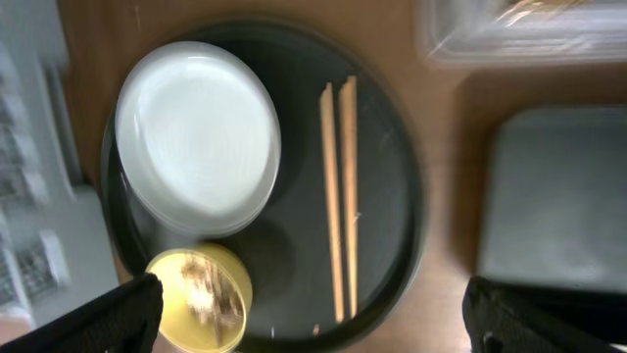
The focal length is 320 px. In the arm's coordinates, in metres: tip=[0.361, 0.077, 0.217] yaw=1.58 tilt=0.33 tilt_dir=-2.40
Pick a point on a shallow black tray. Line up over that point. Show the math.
Shallow black tray: at (295, 62)
Where the gripper would land: (363, 169)
Gap right in the picture ≈ -0.067 m
Gap up in the picture ≈ 0.102 m
Picture right, in the arm's axes = (cos(yaw), sin(yaw)) = (cos(1.58), sin(1.58)) = (-0.009, 1.000)
Picture up, in the arm's axes = (-sin(yaw), cos(yaw)) = (-1.000, -0.009)
Move = gap right * picture right + gap up * picture up = -0.067 * (-0.009, 1.000) + 0.102 * (-1.000, -0.009) = (-0.101, -0.068) m
Goal = tip + move = (0.361, 0.077) + (-0.101, -0.068) = (0.260, 0.009) m
Length of the move = sqrt((-0.101)^2 + (-0.068)^2) = 0.122 m
Lined up before moving (within 0.02 m)? 0.122 >= 0.02, so no
